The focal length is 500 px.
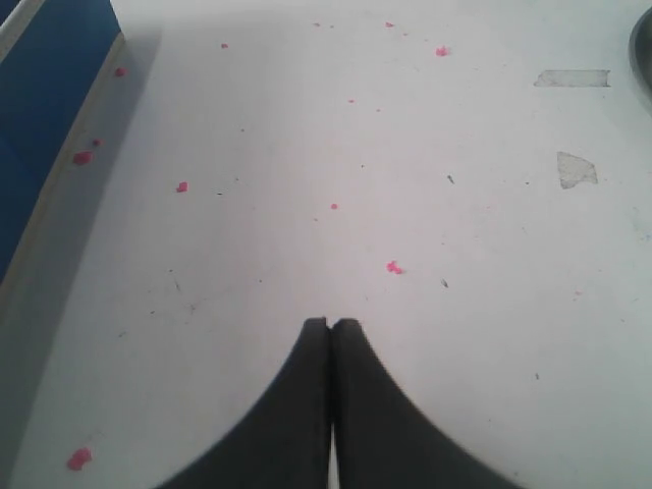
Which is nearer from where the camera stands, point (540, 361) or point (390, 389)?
point (390, 389)

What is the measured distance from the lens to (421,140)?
0.318 metres

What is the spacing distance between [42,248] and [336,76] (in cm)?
22.4

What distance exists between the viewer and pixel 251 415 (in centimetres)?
7.7

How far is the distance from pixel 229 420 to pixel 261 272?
74 mm

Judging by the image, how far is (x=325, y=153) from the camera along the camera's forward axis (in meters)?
0.315

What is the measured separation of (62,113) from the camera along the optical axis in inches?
12.75

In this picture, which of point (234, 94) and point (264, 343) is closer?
point (264, 343)

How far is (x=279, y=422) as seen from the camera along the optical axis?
0.075m

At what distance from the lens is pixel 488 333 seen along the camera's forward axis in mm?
228

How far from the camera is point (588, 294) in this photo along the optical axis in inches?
9.41

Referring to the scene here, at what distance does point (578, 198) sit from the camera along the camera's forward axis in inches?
11.01

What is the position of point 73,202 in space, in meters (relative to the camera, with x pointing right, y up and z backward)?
(-0.147, 0.012, -0.298)

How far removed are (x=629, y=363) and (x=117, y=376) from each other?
221 millimetres

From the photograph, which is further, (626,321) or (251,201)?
(251,201)

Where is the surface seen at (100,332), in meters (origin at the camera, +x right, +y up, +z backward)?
(-0.106, -0.052, -0.238)

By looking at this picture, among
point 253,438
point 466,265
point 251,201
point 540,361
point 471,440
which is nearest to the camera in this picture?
point 253,438

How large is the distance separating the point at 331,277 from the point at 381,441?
18.3cm

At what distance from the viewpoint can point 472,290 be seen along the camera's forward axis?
0.243 m

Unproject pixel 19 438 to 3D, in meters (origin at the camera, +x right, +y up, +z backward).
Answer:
(-0.125, -0.089, -0.207)

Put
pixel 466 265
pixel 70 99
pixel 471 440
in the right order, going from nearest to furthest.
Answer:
pixel 471 440
pixel 466 265
pixel 70 99

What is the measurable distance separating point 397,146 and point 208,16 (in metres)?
0.235

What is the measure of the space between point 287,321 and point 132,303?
78 mm
